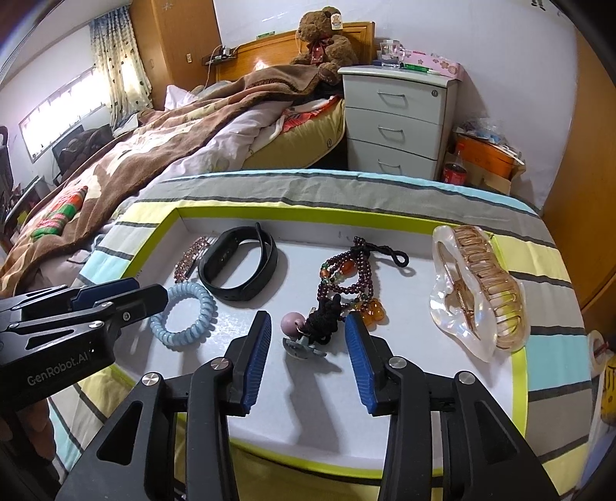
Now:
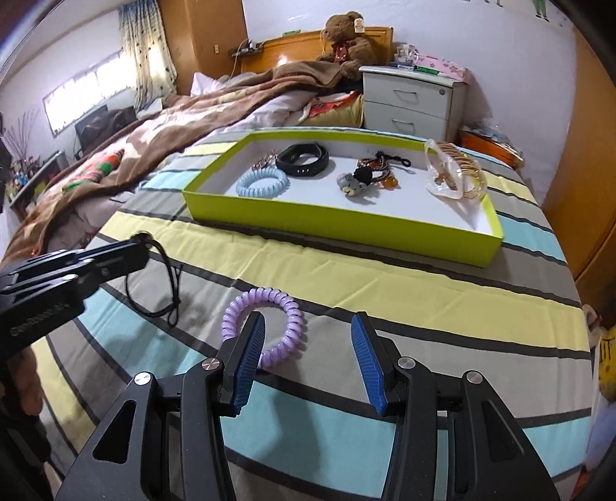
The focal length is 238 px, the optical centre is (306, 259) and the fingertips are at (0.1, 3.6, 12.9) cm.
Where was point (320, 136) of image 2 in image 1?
[267, 211]
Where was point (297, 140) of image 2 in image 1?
[235, 220]
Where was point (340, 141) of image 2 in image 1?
[297, 218]
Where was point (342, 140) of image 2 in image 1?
[301, 217]
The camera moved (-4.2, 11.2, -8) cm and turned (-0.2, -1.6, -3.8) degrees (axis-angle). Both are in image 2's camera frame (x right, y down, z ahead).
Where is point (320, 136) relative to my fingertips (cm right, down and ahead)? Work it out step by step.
In image 1: (267, 211)
Lens distortion: too large to triangulate
Depth by eye ~ 26.4 cm
Right of the camera ~ 1.7 cm
Down from the camera ~ -15.0 cm
Offset = (right, down, depth) - fingertips = (1.7, -15.0, 26.4) - (0.1, 3.6, 12.9) = (1.6, -18.6, 13.5) cm
Between the fingers? no
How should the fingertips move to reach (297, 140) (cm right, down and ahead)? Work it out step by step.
In image 1: (235, 220)
Lens distortion: too large to triangulate
Depth by eye ~ 27.5 cm
Right of the camera ~ -1.1 cm
Down from the camera ~ -15.1 cm
Offset = (right, down, depth) - fingertips = (-1.1, -15.1, 27.5) - (0.1, 3.6, 12.9) = (-1.2, -18.7, 14.6) cm
Between the fingers? no
